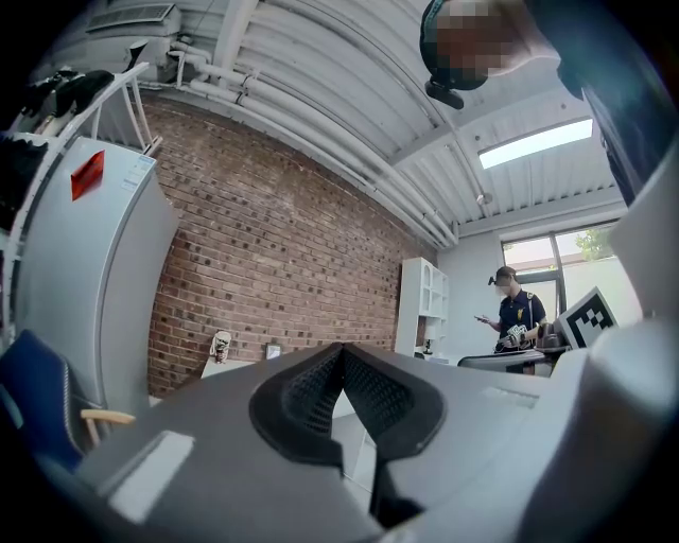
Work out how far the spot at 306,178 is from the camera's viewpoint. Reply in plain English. Around 1265 mm.
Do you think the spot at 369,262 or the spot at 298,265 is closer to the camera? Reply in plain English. Looks like the spot at 298,265.
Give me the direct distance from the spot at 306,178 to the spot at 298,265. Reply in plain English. It's about 762 mm.
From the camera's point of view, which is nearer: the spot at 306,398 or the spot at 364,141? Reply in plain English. Pretty sure it's the spot at 306,398.
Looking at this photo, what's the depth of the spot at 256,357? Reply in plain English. Depth: 899 mm.
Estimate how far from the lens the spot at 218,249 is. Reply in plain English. About 843 mm.
